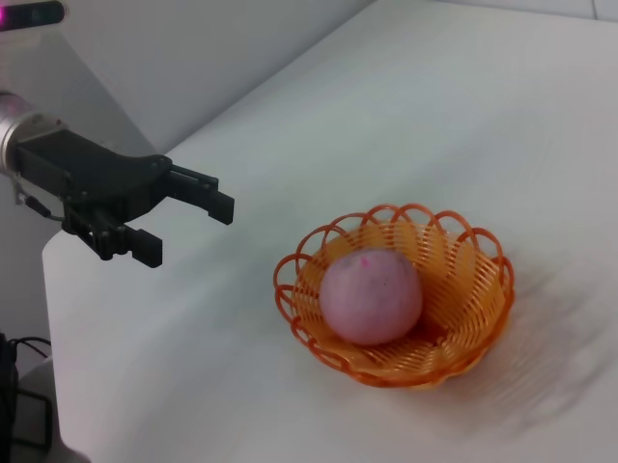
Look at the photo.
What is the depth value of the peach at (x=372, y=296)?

Approx. 355 millimeters

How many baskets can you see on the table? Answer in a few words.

Just one basket.

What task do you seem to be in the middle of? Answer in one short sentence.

I seem to be moving a round pink fruit into or out of an orange basket.

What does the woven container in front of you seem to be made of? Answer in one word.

Plastic

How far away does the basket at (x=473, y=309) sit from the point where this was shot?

Approx. 351 millimeters

